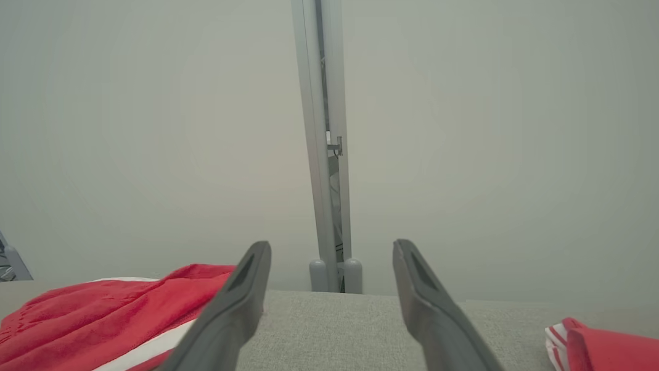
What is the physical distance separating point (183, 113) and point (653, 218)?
85.5 centimetres

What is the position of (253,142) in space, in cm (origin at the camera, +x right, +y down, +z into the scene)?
(-14.8, -8.0, 59.7)

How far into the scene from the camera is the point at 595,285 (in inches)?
21.50

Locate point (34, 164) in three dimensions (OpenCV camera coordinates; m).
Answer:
(-0.709, -0.052, 0.715)

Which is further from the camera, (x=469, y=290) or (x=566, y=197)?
(x=469, y=290)

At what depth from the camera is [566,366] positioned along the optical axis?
0.706 feet

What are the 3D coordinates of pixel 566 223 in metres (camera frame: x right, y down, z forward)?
(0.415, 0.065, 0.523)

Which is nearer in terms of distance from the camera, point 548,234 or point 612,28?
point 612,28

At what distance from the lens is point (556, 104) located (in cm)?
47.3

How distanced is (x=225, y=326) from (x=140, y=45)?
0.657 meters

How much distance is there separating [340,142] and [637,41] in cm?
44.9

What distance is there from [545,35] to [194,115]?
590 millimetres

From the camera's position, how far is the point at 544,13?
0.442 m

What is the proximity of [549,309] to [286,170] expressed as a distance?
465 mm

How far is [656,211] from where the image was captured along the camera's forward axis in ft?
1.583

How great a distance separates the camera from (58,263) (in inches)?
32.73

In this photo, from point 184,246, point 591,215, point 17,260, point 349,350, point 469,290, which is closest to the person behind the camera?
point 349,350

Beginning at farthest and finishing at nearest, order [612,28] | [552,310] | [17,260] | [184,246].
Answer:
[17,260], [184,246], [612,28], [552,310]

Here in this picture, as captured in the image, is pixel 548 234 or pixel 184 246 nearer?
pixel 548 234

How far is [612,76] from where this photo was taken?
44.6 centimetres

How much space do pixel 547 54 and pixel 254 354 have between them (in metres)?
0.551

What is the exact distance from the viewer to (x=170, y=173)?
65.3 cm

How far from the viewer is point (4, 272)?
1.099 metres
